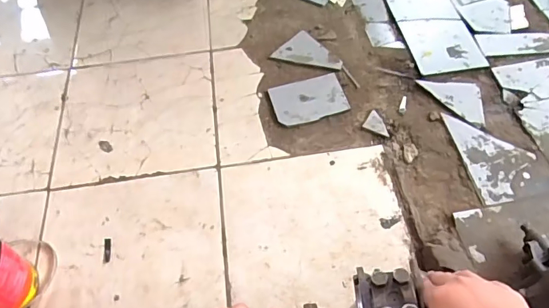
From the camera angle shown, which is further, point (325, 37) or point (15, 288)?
point (325, 37)

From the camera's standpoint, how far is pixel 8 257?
838 mm

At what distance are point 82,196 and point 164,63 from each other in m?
0.41

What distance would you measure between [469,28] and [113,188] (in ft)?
3.28

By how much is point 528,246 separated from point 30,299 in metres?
0.98

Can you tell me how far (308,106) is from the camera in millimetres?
1096

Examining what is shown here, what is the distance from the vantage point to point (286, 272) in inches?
35.50

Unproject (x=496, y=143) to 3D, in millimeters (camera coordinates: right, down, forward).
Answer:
(512, -25, 1003)

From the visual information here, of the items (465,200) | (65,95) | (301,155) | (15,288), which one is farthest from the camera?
(65,95)

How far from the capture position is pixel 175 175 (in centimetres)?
102.9

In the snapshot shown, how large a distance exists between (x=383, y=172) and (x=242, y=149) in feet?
1.09

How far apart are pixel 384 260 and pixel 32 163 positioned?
32.93 inches

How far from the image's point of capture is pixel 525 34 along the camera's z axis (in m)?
1.15

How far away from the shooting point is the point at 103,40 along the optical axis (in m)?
1.24

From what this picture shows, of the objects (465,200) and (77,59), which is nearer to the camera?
(465,200)

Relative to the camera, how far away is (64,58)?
1218 mm

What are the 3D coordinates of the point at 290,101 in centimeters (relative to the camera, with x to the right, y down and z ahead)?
(4.1, -13.2, 111.0)

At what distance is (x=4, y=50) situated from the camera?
1.21 metres

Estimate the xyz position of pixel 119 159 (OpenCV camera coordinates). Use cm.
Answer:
(-36.4, 1.2, 105.5)

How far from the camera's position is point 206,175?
1.03 meters

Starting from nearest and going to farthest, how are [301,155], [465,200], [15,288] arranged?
[15,288]
[465,200]
[301,155]

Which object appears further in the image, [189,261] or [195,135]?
[195,135]

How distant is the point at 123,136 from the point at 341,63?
580 mm
